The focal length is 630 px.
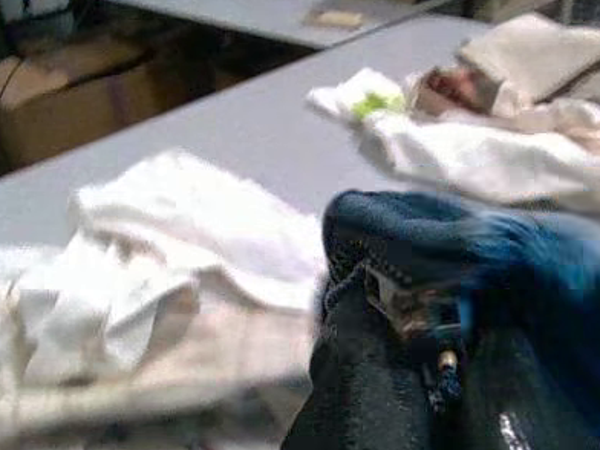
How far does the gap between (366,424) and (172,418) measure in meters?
0.399

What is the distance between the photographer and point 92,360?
1.303 ft

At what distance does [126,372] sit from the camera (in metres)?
0.391

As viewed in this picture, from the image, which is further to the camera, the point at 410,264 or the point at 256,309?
the point at 256,309

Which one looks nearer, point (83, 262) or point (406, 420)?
point (406, 420)

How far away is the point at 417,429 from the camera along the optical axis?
0.061 m

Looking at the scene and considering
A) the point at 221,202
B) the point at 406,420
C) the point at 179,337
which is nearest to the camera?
the point at 406,420

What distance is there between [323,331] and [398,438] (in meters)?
0.023

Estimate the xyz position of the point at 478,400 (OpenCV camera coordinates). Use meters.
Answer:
(0.019, 0.019, 0.063)

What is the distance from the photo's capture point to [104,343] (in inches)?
15.70

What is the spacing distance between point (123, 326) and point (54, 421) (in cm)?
6.7

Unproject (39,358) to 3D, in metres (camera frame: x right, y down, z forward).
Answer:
(-0.162, 0.085, 0.403)

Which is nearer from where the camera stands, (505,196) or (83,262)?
(83,262)

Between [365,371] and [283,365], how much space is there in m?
0.335

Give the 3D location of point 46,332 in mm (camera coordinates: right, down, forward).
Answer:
(-158, 69, 406)

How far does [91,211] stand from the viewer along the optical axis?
530 millimetres

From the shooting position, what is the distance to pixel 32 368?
1.317 ft

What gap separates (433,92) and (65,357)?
58.3cm

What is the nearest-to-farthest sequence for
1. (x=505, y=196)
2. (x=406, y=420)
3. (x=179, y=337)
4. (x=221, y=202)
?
(x=406, y=420)
(x=179, y=337)
(x=221, y=202)
(x=505, y=196)

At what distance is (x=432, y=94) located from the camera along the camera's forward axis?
812mm

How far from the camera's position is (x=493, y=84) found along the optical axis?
0.788m

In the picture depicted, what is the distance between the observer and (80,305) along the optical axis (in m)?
0.400

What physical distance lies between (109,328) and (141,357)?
0.088 feet
